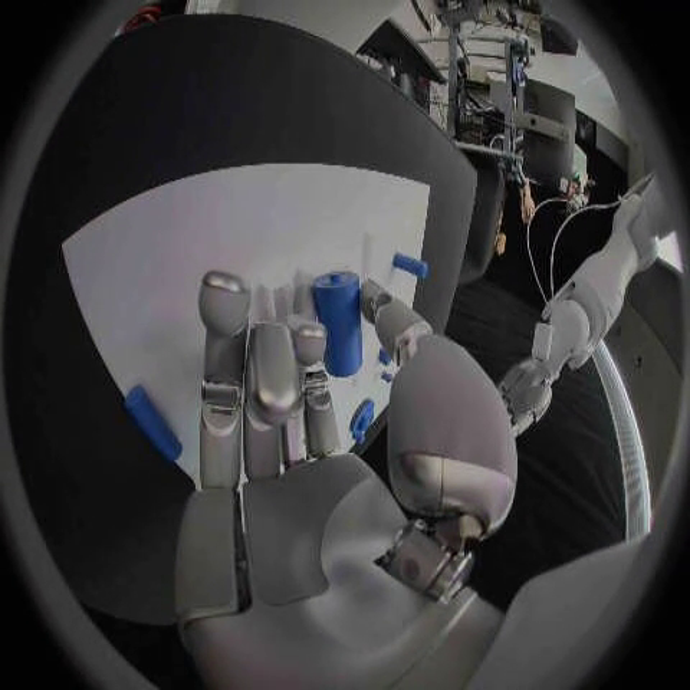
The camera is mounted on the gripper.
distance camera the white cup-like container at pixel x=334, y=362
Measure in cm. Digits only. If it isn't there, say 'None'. None
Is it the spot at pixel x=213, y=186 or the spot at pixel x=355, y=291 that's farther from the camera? spot at pixel x=355, y=291
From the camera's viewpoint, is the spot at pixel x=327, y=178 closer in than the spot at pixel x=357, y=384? yes
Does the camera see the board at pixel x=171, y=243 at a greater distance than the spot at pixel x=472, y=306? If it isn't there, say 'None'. no
